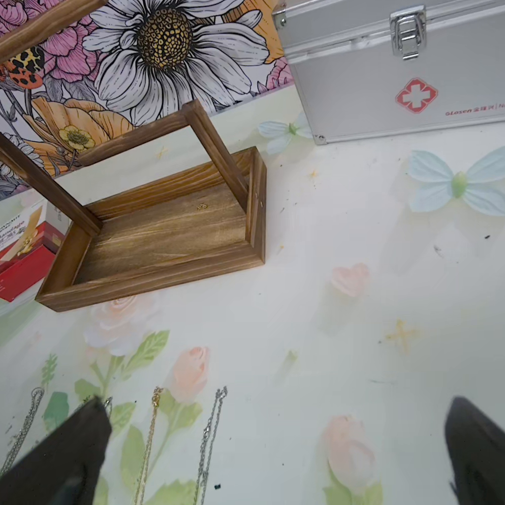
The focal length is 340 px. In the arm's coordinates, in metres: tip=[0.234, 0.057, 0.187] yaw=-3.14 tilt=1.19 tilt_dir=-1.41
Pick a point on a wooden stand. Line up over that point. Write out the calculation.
Wooden stand: at (177, 230)
Spot straight below the gripper: (379, 477)
Offset right in the picture ≈ -0.212 m
Offset up in the picture ≈ 0.248 m
Picture right, in the arm's axes = (cos(yaw), sin(yaw)) = (cos(-3.14), sin(-3.14)) = (-1.000, -0.002)
Picture up, in the arm's axes = (-sin(yaw), cos(yaw)) = (0.002, -1.000)
Move = offset right × picture right + offset up × picture up = -0.212 × (-1.000, -0.002) + 0.248 × (0.002, -1.000) = (0.212, -0.248) m
New position = tip + move = (0.234, 0.057) + (0.212, -0.248) = (0.446, -0.191) m
Distance to move = √(0.212² + (-0.248)²) = 0.326 m
Lined up before moving (within 0.02 m)? 0.326 ≥ 0.02, so no
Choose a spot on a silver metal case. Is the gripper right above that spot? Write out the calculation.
Silver metal case: at (424, 33)
Spot straight below the gripper: (379, 477)
Offset right in the picture ≈ 0.112 m
Offset up in the picture ≈ 0.304 m
Picture right, in the arm's axes = (cos(yaw), sin(yaw)) = (cos(-3.14), sin(-3.14)) = (-1.000, -0.002)
Picture up, in the arm's axes = (-sin(yaw), cos(yaw)) = (0.002, -1.000)
Move = offset right × picture right + offset up × picture up = 0.112 × (-1.000, -0.002) + 0.304 × (0.002, -1.000) = (-0.111, -0.304) m
New position = tip + move = (0.234, 0.057) + (-0.111, -0.304) = (0.123, -0.247) m
Distance to move = √((-0.111)² + (-0.304)²) = 0.324 m
Lined up (within 0.02 m)? 0.324 ≥ 0.02, so no
